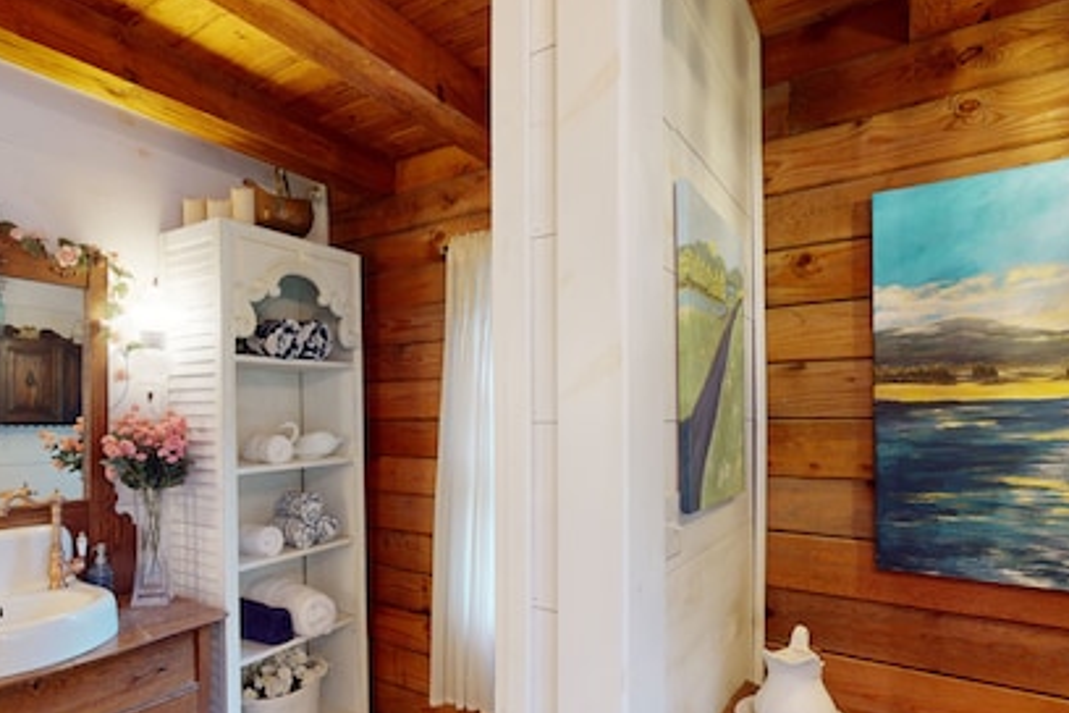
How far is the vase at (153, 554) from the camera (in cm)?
194.8
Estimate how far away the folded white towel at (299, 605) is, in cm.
224.4
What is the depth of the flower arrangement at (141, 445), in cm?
193.9
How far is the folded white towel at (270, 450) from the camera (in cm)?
218.2
